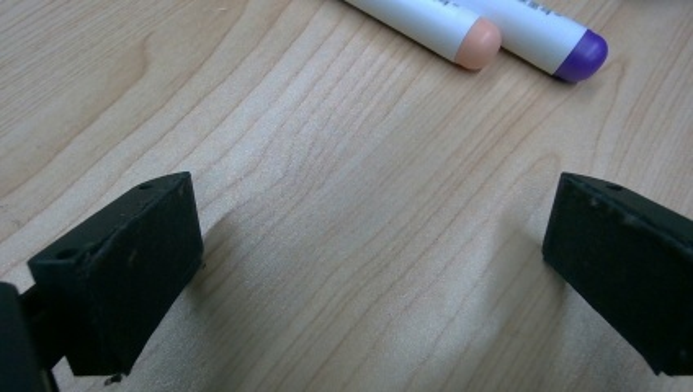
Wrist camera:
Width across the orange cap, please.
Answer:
The orange cap: about 1.2 centimeters.
